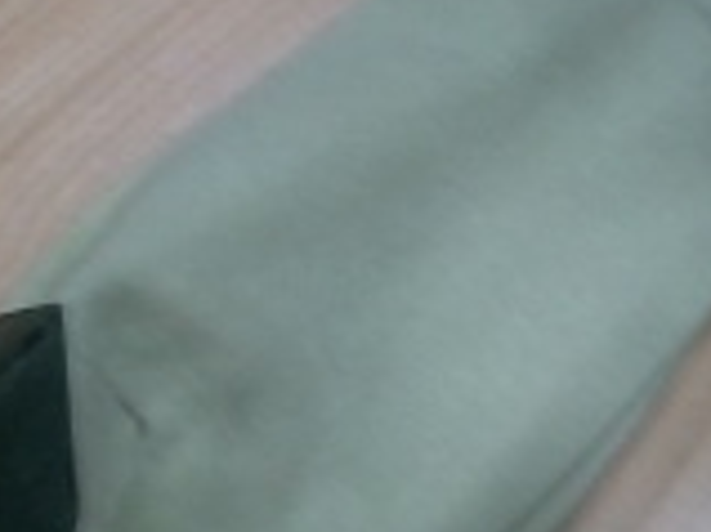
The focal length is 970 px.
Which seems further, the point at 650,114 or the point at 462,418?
the point at 650,114

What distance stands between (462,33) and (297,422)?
74 millimetres

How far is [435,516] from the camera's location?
0.131 m

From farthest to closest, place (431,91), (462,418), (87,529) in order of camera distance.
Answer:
(431,91), (462,418), (87,529)

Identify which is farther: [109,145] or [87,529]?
[109,145]

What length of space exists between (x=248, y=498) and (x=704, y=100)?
10.3cm

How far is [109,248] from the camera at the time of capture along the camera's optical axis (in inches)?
5.57

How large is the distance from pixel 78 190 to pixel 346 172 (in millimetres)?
41

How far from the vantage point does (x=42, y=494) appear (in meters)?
0.090

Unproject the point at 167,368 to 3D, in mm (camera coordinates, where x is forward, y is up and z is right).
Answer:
(128, -14, -25)

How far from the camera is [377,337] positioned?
140 millimetres

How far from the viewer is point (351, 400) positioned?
136mm

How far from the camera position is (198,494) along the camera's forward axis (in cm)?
12.6

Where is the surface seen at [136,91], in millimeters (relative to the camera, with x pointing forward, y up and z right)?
(160, 28, -36)

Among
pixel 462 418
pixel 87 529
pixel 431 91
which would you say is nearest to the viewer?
pixel 87 529

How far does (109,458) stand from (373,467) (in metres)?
0.036

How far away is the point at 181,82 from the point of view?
161 mm

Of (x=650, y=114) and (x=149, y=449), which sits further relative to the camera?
(x=650, y=114)

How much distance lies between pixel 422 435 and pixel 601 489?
2.6cm

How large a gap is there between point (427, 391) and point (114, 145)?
63 mm

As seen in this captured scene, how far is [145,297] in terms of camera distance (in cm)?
13.1

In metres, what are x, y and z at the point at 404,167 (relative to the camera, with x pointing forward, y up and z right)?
(0.152, 0.015, 0.008)

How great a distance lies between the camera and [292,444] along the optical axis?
5.22 inches
